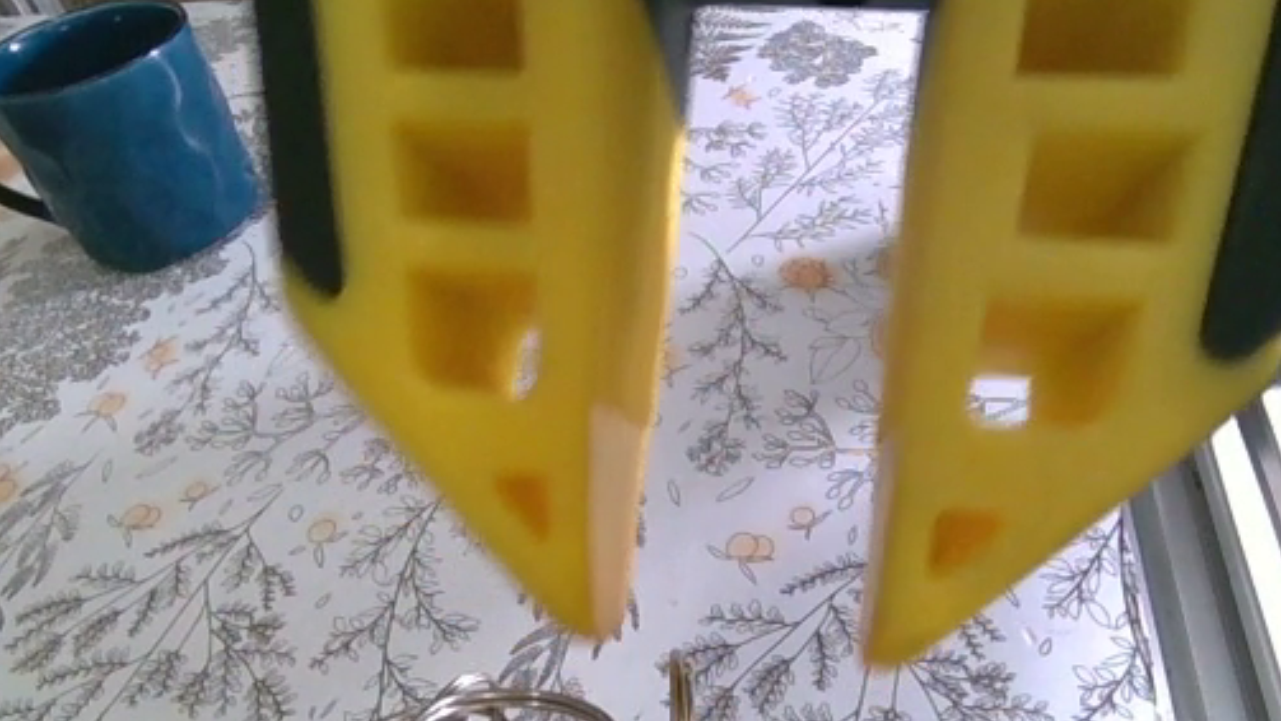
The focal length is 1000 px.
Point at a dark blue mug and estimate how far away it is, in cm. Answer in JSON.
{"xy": [103, 98], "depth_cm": 37.3}
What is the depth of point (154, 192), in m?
0.408
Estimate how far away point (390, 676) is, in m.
0.271
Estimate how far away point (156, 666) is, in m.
0.284
